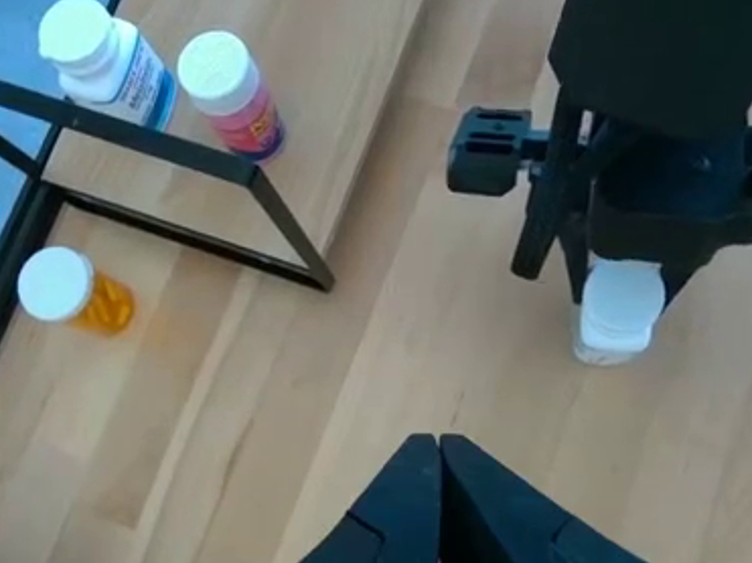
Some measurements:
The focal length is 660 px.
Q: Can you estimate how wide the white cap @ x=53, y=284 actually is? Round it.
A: 5 cm
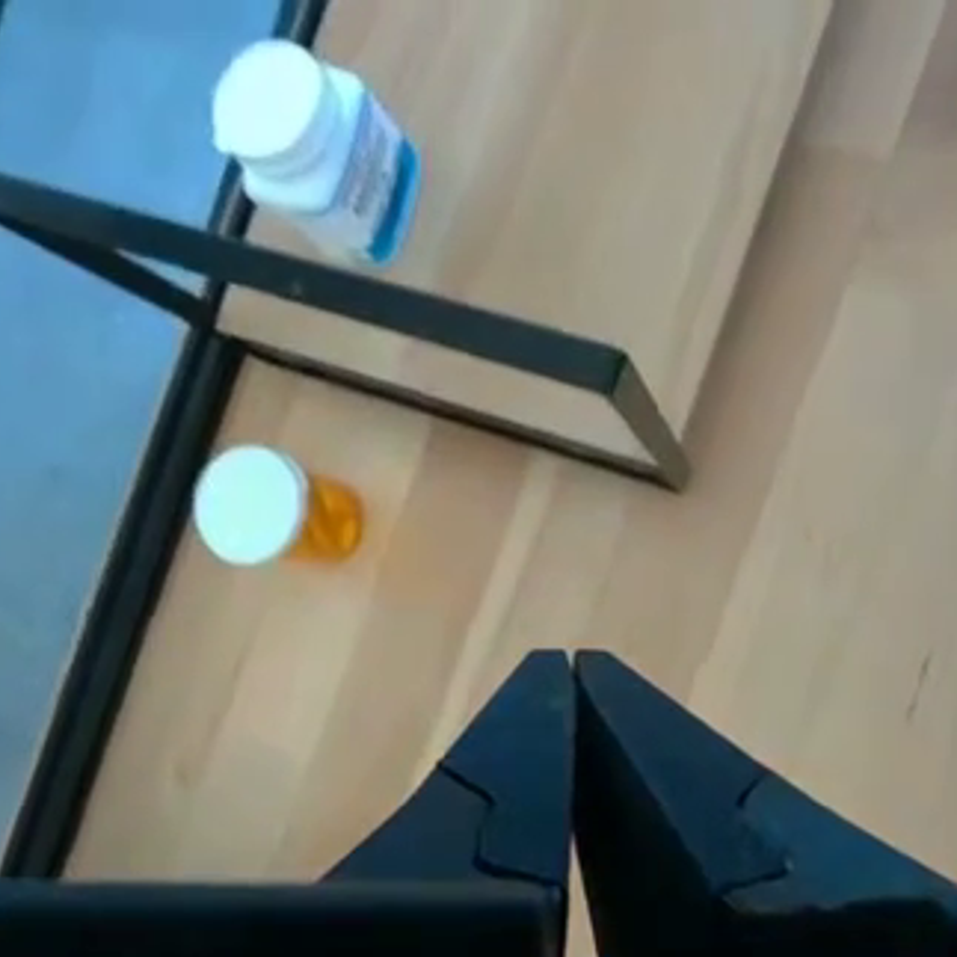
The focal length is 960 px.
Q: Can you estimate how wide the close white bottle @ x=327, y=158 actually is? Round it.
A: 5 cm
